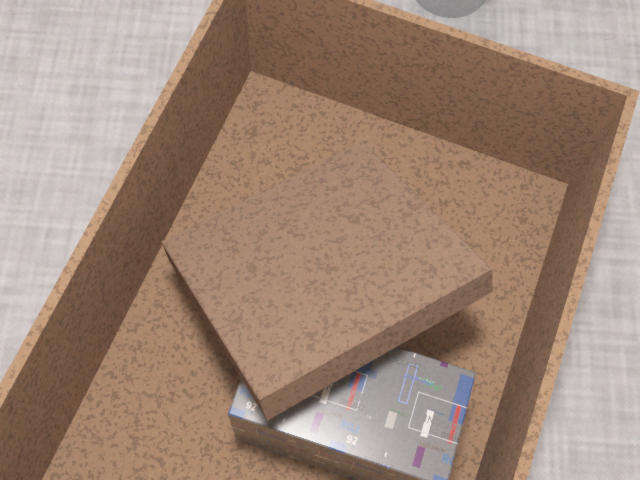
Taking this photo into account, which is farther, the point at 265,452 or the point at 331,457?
the point at 265,452

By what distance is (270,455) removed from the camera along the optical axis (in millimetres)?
534

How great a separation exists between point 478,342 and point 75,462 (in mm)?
268

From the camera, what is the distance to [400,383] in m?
0.47

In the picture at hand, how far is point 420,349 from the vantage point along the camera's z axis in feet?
1.85

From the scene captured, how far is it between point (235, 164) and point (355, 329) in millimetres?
213

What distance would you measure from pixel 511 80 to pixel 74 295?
293mm

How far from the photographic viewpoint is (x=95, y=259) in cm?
47.6

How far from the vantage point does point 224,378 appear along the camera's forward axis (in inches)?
21.74

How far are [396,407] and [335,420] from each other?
0.112 feet

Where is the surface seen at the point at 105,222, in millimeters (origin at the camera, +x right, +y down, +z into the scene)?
(-118, -10, 470)

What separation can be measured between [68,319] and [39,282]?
119 millimetres

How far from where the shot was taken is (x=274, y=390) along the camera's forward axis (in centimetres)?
42.4

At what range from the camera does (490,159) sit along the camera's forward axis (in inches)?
24.44

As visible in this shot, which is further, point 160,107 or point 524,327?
point 524,327

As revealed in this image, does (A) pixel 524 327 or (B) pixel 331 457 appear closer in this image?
(B) pixel 331 457

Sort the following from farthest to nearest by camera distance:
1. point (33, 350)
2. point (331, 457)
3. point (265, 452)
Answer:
1. point (265, 452)
2. point (331, 457)
3. point (33, 350)

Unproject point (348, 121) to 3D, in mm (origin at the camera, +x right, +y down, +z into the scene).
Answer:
(21, -87, 629)

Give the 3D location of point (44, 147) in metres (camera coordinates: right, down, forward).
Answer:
(-0.198, -0.067, 0.616)

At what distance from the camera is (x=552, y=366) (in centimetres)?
44.2

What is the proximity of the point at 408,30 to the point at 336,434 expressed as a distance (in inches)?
9.81

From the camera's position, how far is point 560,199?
2.001 ft

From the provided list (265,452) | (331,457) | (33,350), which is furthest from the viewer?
(265,452)
